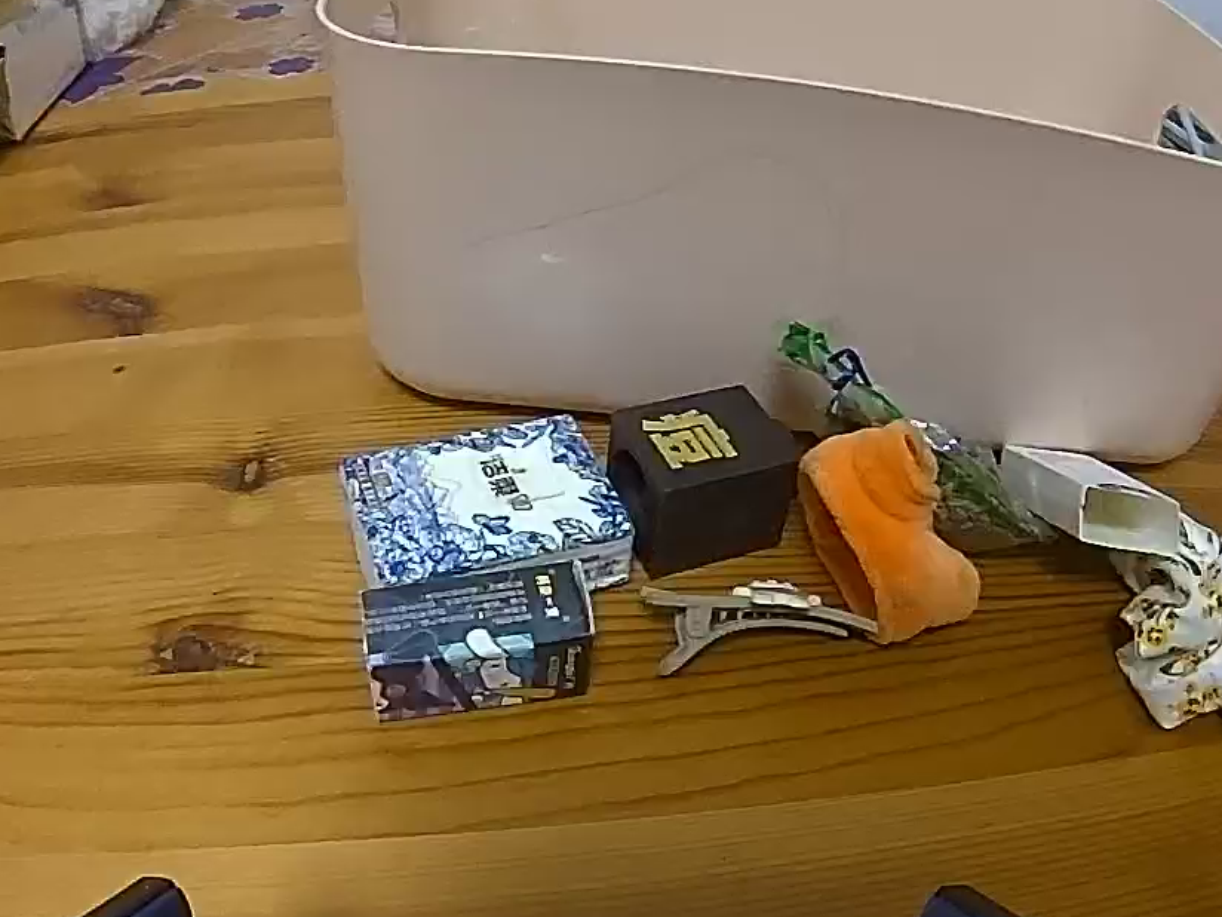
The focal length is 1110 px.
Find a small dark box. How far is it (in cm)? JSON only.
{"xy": [702, 471], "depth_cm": 26.7}
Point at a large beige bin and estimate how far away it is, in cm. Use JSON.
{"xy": [644, 129], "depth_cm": 23.7}
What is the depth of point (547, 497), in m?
0.270
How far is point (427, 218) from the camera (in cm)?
26.5
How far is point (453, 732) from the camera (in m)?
0.252
